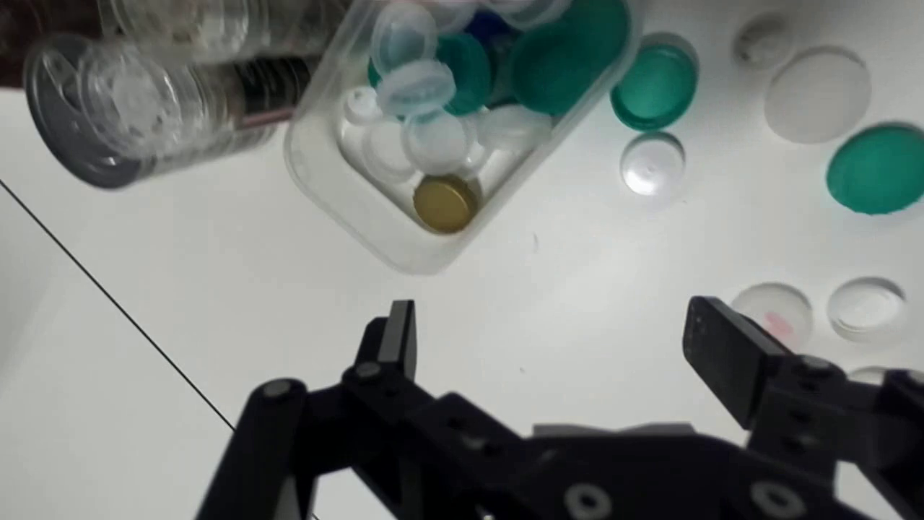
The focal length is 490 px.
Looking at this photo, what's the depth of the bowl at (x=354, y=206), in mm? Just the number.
316
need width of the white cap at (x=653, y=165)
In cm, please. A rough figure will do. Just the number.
3
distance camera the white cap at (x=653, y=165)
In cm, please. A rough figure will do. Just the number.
26
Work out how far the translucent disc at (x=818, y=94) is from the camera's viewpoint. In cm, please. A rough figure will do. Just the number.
23
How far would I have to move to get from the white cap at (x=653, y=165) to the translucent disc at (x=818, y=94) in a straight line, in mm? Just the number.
75
